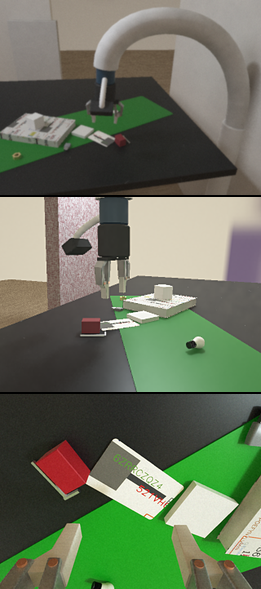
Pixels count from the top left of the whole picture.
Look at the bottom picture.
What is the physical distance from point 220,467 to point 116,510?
113 mm

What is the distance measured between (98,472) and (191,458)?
8.7 cm

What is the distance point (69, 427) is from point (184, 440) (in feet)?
0.325

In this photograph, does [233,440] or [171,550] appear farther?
[171,550]

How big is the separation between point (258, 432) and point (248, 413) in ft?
0.057

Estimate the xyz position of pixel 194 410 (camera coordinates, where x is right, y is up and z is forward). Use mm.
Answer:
(51, 66, 140)

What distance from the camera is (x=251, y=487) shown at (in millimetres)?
180

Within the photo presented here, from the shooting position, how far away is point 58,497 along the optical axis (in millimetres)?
182

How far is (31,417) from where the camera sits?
0.456 feet

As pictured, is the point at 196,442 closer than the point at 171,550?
Yes

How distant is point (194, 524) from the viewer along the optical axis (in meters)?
0.194

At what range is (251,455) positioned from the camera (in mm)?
161

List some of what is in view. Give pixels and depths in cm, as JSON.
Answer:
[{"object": "bulb", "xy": [102, 586], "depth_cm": 25.3}, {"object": "tile", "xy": [200, 509], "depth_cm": 18.2}, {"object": "card", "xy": [133, 480], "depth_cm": 17.1}, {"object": "block", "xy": [64, 467], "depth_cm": 13.7}, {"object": "hex key", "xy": [64, 495], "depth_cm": 17.6}]

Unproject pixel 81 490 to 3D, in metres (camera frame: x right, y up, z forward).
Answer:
(-0.050, 0.001, 0.178)

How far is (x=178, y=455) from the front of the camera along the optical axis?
0.528ft

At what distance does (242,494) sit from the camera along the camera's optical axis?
0.185 meters

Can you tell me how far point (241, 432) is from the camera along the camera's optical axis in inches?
5.88

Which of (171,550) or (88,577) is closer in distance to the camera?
(171,550)
